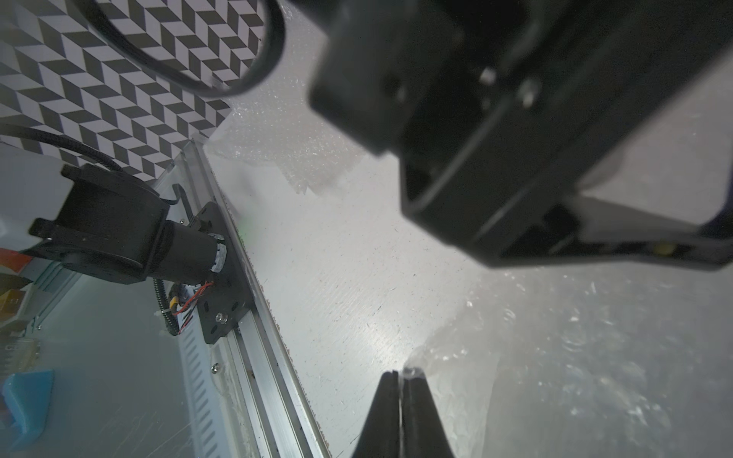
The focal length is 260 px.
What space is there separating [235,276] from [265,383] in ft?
0.366

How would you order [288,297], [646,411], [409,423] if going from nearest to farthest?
[409,423], [646,411], [288,297]

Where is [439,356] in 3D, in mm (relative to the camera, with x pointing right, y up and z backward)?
(46, -82, -187)

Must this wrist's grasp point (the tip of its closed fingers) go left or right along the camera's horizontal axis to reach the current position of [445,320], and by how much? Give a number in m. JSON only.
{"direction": "right", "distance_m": 0.048}

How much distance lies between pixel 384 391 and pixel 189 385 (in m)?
0.296

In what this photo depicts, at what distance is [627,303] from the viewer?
6.05 inches

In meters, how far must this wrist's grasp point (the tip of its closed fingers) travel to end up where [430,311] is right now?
0.112

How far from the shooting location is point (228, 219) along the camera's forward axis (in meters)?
0.337

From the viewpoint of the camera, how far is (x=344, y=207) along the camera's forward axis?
27.1cm

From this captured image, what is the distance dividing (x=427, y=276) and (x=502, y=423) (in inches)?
3.92

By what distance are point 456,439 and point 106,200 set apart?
1.010 ft

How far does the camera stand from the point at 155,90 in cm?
41.8

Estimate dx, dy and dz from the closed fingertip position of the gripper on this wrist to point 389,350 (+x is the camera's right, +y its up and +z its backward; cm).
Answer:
(0.6, -3.4, -10.8)

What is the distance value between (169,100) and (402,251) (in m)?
0.482

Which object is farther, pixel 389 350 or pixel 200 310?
pixel 200 310

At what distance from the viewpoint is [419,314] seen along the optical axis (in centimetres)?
20.2

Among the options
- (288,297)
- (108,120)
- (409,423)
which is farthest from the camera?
(108,120)

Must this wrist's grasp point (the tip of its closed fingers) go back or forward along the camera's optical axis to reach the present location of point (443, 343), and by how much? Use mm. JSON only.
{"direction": "forward", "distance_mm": 94}

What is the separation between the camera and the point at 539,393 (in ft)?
0.516

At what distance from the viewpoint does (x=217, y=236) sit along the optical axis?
1.025 feet

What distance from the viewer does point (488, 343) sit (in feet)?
0.580

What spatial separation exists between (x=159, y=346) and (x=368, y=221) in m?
0.296

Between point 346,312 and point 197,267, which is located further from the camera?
point 197,267

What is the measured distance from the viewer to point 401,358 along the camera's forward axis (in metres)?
0.197

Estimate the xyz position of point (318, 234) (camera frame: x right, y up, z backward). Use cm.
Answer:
(-6.0, 0.1, -27.3)

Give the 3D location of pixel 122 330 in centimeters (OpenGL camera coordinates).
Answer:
(-34.5, -12.0, -34.7)

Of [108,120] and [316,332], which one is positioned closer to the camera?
[316,332]
